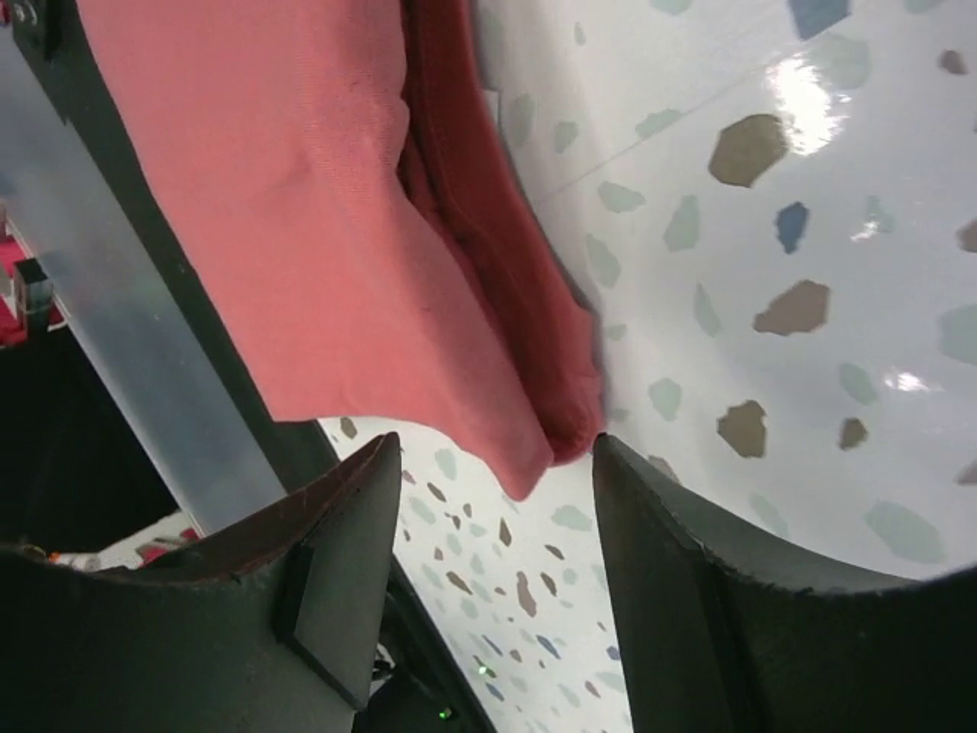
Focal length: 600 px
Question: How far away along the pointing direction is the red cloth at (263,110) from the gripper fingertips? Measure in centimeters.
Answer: Around 11.1 centimeters forward.

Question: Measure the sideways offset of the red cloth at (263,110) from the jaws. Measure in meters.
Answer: Probably 0.077 meters left.

